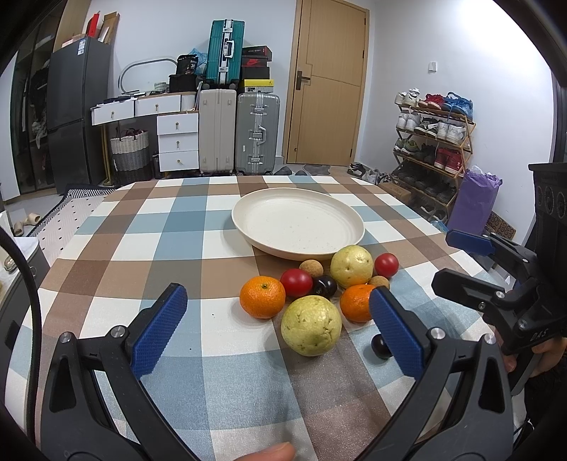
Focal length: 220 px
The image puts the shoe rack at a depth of 158.4 cm.
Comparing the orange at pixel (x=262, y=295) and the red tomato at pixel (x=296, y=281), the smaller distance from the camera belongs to the orange.
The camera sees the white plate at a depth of 33.8 cm.
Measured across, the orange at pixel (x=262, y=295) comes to 4.0 cm.
